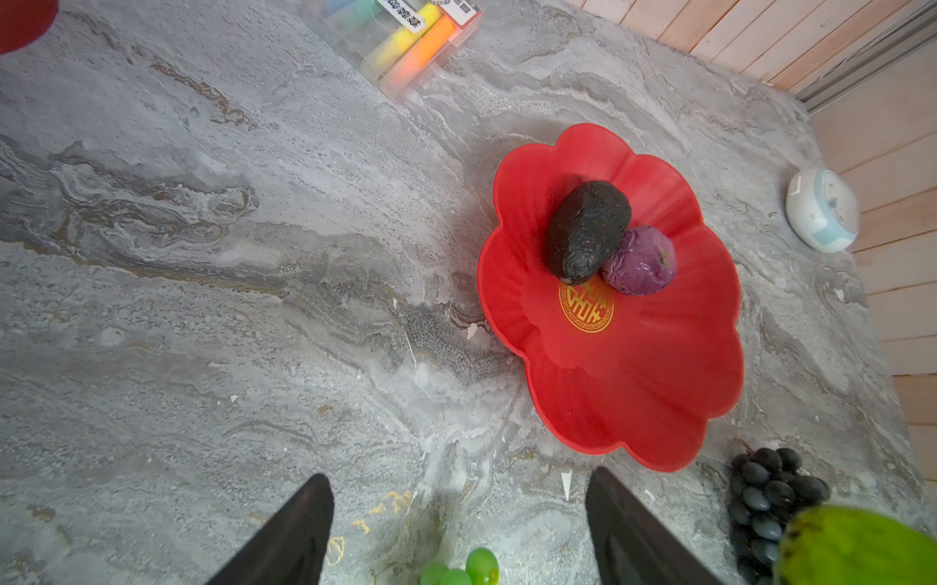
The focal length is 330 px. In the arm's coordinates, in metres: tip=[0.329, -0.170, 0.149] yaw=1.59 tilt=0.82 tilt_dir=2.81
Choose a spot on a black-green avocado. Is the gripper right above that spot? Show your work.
Black-green avocado: at (590, 220)
Spot straight below the gripper: (391, 439)
Gap right in the image ≈ 0.132 m
Gap up in the image ≈ 0.143 m
Image right, in the arm's axes = (cos(yaw), sin(yaw)) = (cos(1.59), sin(1.59)) = (-0.019, 1.000)
Image up, in the arm's axes = (-sin(yaw), cos(yaw)) = (-1.000, -0.019)
Move = gap right × image right + gap up × image up = 0.132 × (-0.019, 1.000) + 0.143 × (-1.000, -0.019) = (-0.146, 0.129) m
Goal = tip + move = (0.329, -0.170) + (-0.146, 0.129) = (0.183, -0.041) m
Length of the move = √((-0.146)² + 0.129²) = 0.195 m
Lined up (within 0.02 m)? 0.195 ≥ 0.02, so no
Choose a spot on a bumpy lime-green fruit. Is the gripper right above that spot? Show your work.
Bumpy lime-green fruit: at (841, 545)
Spot straight below the gripper: (391, 439)
Gap right in the image ≈ 0.175 m
Gap up in the image ≈ -0.035 m
Image right, in the arm's axes = (cos(yaw), sin(yaw)) = (cos(1.59), sin(1.59)) = (-0.019, 1.000)
Image up, in the arm's axes = (-sin(yaw), cos(yaw)) = (-1.000, -0.019)
Move = gap right × image right + gap up × image up = 0.175 × (-0.019, 1.000) + (-0.035) × (-1.000, -0.019) = (0.032, 0.176) m
Goal = tip + move = (0.329, -0.170) + (0.032, 0.176) = (0.361, 0.006) m
Length of the move = √(0.032² + 0.176²) = 0.179 m
Lined up (within 0.02 m)? 0.179 ≥ 0.02, so no
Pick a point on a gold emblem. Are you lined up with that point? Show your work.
Gold emblem: at (587, 301)
Spot straight below the gripper: (391, 439)
Gap right in the image ≈ 0.165 m
Gap up in the image ≈ 0.101 m
Image right, in the arm's axes = (cos(yaw), sin(yaw)) = (cos(1.59), sin(1.59)) = (-0.019, 1.000)
Image up, in the arm's axes = (-sin(yaw), cos(yaw)) = (-1.000, -0.019)
Move = gap right × image right + gap up × image up = 0.165 × (-0.019, 1.000) + 0.101 × (-1.000, -0.019) = (-0.104, 0.163) m
Goal = tip + move = (0.329, -0.170) + (-0.104, 0.163) = (0.225, -0.007) m
Length of the move = √((-0.104)² + 0.163²) = 0.193 m
Lined up (within 0.02 m)? 0.193 ≥ 0.02, so no
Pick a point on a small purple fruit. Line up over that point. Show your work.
Small purple fruit: at (639, 269)
Spot straight below the gripper: (391, 439)
Gap right in the image ≈ 0.182 m
Gap up in the image ≈ 0.116 m
Image right, in the arm's axes = (cos(yaw), sin(yaw)) = (cos(1.59), sin(1.59)) = (-0.019, 1.000)
Image up, in the arm's axes = (-sin(yaw), cos(yaw)) = (-1.000, -0.019)
Move = gap right × image right + gap up × image up = 0.182 × (-0.019, 1.000) + 0.116 × (-1.000, -0.019) = (-0.119, 0.180) m
Goal = tip + move = (0.329, -0.170) + (-0.119, 0.180) = (0.210, 0.010) m
Length of the move = √((-0.119)² + 0.180²) = 0.216 m
Lined up to begin with (within 0.02 m)? 0.216 ≥ 0.02, so no
